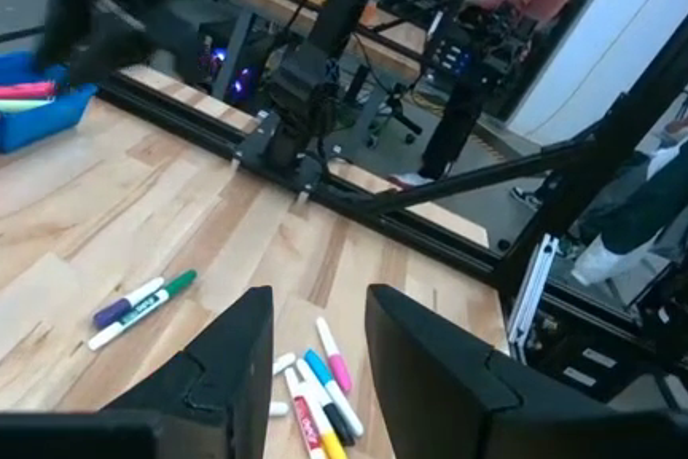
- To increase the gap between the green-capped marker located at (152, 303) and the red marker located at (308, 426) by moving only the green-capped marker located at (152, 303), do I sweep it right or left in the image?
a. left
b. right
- a. left
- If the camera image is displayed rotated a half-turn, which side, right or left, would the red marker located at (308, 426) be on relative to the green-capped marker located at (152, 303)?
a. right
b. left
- b. left
